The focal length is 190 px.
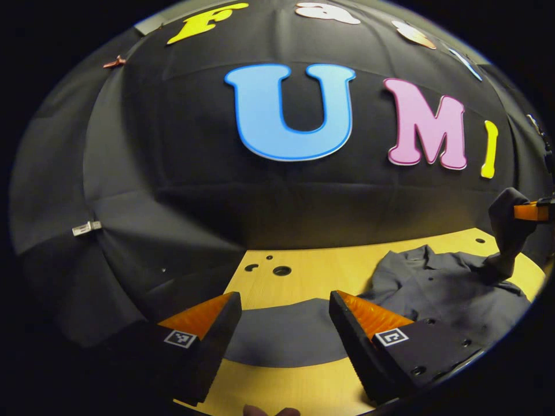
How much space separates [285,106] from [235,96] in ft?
0.430

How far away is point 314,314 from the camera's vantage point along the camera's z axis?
0.306 meters

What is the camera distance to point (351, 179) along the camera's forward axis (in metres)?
0.460

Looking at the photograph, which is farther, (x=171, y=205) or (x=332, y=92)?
(x=171, y=205)

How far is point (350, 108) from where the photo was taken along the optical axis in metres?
0.380

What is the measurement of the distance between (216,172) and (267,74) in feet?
1.063

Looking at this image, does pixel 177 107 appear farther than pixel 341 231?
No

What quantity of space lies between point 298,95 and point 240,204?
1.187 feet

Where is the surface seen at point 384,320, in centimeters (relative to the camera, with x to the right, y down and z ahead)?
(6.5, 7.8, 7.9)

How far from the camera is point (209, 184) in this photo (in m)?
0.473

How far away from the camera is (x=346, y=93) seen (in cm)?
36.3

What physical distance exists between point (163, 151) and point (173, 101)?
0.170 meters

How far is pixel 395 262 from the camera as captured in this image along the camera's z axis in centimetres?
44.6

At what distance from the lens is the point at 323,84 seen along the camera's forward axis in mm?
357

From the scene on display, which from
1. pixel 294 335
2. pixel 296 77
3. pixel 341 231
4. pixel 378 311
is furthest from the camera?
pixel 341 231

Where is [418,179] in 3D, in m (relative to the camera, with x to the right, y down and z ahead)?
(0.428, -0.101, 0.441)

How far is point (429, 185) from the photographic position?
44.3 centimetres
